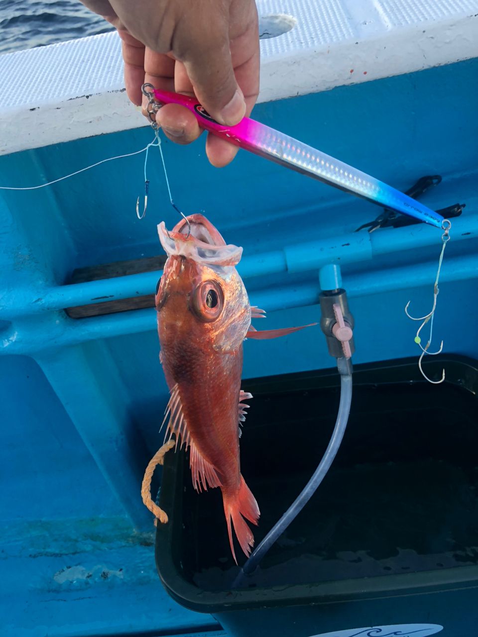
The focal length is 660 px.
**Question:** I'd like to know the width of the orange rope. I need it in centimetres. Tell me briefly.
**Answer:** Roughly 1.0 centimetres.

